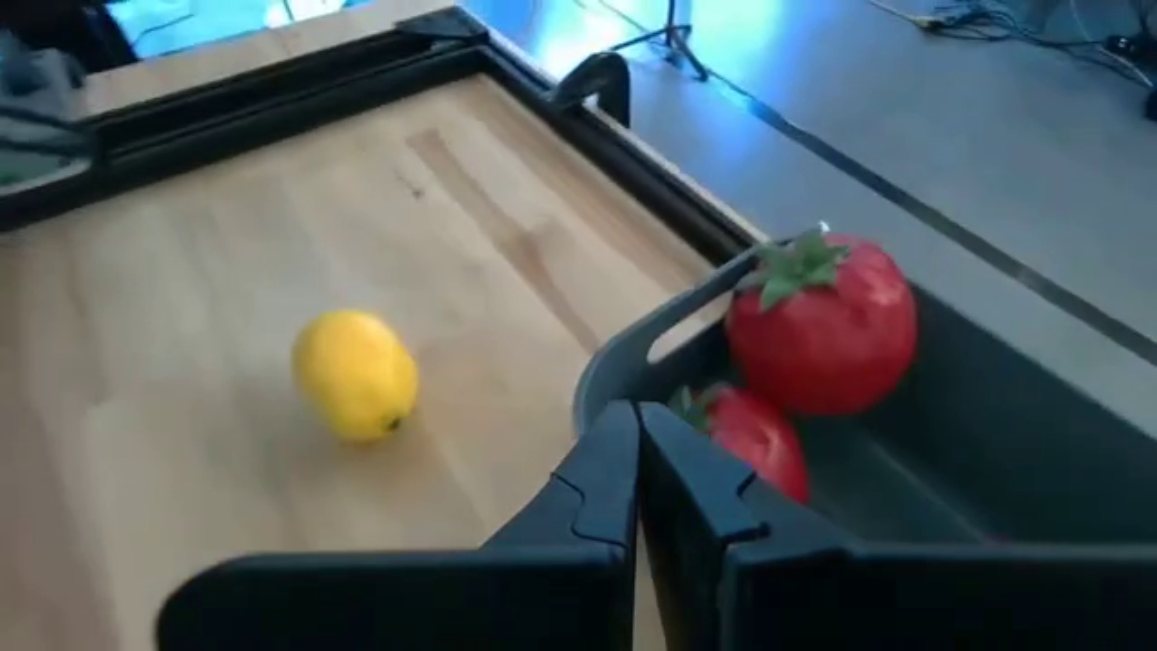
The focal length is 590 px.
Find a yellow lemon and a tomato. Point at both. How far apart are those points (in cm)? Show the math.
Yellow lemon: pixel (355, 369), depth ~ 24.8 cm
Tomato: pixel (821, 315), depth ~ 19.6 cm
Offset across the image ~ 17.8 cm
Depth offset = 24.8 - 19.6 = 5.2 cm
Straight-line distance = sqrt(offset across the image**2 + depth offset**2) = sqrt(17.8**2 + 5.2**2) = 18.5 cm
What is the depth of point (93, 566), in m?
0.237
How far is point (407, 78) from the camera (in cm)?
45.7
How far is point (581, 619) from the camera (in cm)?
3.5
